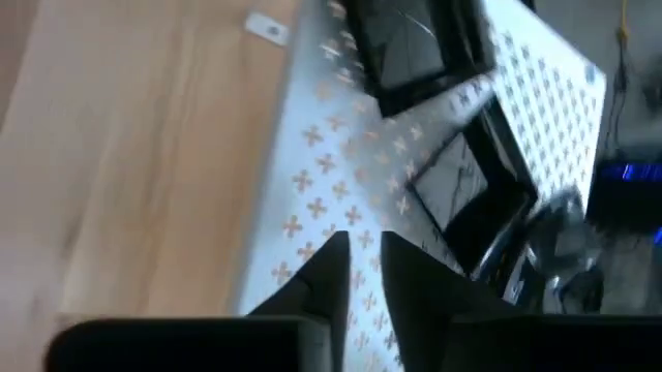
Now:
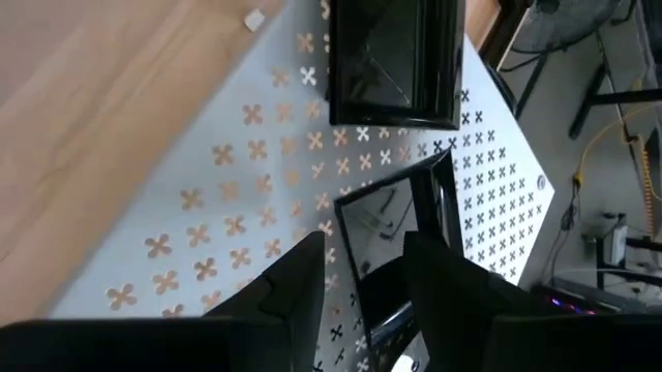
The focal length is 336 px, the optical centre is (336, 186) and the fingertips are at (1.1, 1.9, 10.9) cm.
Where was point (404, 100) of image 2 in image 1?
[437, 62]
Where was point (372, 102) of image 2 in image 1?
[410, 79]
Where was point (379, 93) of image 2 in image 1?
[412, 68]
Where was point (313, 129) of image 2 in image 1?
[366, 124]
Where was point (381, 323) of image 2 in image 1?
[479, 263]
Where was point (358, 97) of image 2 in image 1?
[396, 81]
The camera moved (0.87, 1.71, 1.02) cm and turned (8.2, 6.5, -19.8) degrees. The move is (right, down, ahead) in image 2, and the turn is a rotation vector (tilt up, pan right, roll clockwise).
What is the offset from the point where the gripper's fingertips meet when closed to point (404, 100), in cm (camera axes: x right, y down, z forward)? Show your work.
Match in image 1: (437, 62)
Lens distortion: small
Without the rotation = (437, 62) rotated by (-8.2, -6.5, 19.8) degrees = (420, 148)
Disparity in y = 148 - 100 = 48 px
Pixels from centre = 148 - 186 = -38 px
Depth = (focal length * move down - pixels from centre * move ahead) / disparity = (336 * 1.71 - (-38) * 1.02) / 48 = (574.56 - (-38.76)) / 48 = 613.32 / 48 = 12.8 cm
Right of the camera = (x - centre x) * depth / focal length = (404 - 336) * 12.8 / 336 = 2.6 cm
Down from the camera = (y - centre y) * depth / focal length = (100 - 186) * 12.8 / 336 = -3.3 cm
Offset = (right, down, depth) - fingertips = (2.6, -3.3, 12.8) - (1.1, 1.9, 10.9) = (1.5, -5.2, 1.9) cm
Would the fingertips close on that exact spot? no
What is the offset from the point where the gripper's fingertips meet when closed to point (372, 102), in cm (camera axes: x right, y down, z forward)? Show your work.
Match in image 1: (410, 79)
Lens distortion: small
Without the rotation = (410, 79) rotated by (-8.2, -6.5, 19.8) degrees = (392, 154)
Disparity in y = 154 - 102 = 52 px
Pixels from centre = 154 - 186 = -32 px
Depth = (focal length * move down - pixels from centre * move ahead) / disparity = (336 * 1.71 - (-32) * 1.02) / 52 = (574.56 - (-32.64)) / 52 = 607.2 / 52 = 11.7 cm
Right of the camera = (x - centre x) * depth / focal length = (372 - 336) * 11.7 / 336 = 1.3 cm
Down from the camera = (y - centre y) * depth / focal length = (102 - 186) * 11.7 / 336 = -2.9 cm
Offset = (right, down, depth) - fingertips = (1.3, -2.9, 11.7) - (1.1, 1.9, 10.9) = (0.2, -4.8, 0.8) cm
Would the fingertips close on that exact spot? no
